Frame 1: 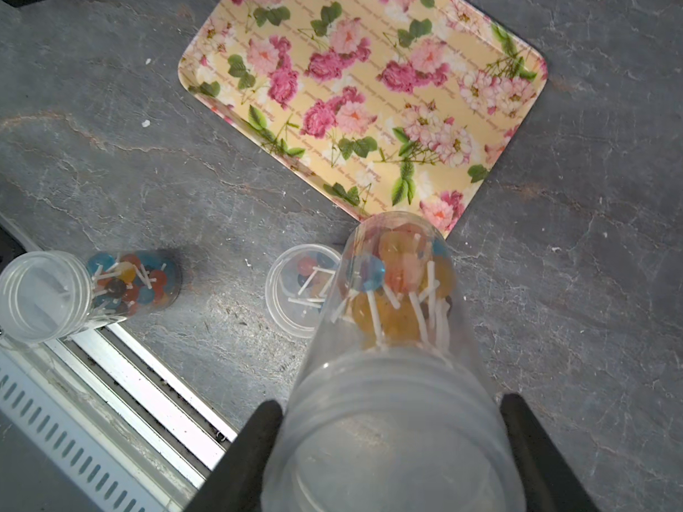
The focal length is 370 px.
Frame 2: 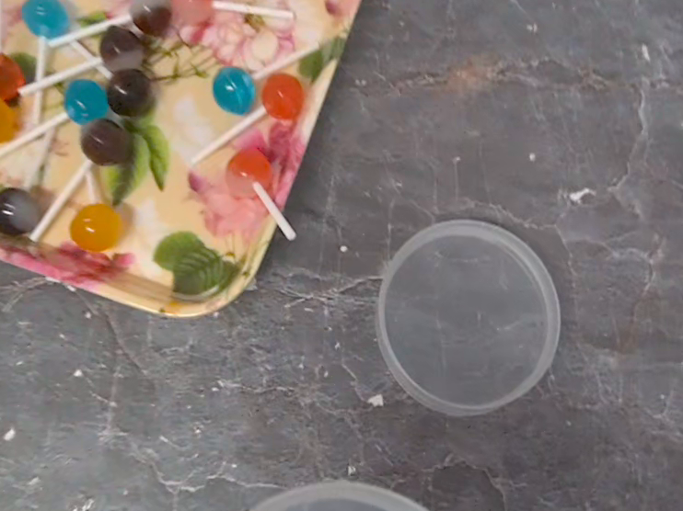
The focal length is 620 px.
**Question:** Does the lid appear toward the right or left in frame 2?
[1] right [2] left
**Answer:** 1

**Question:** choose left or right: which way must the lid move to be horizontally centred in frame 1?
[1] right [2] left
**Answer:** 1

